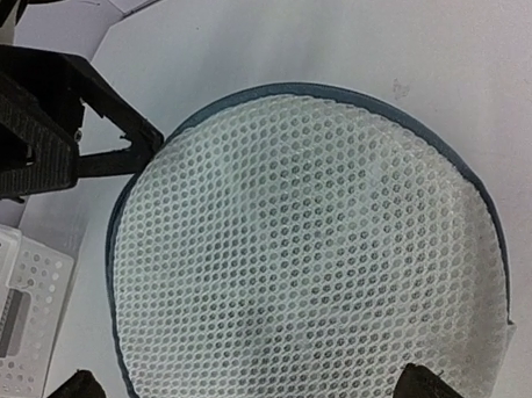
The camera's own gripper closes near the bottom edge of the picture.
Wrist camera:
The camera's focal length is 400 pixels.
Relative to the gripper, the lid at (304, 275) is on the right.
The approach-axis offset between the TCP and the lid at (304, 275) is 0.052 m.
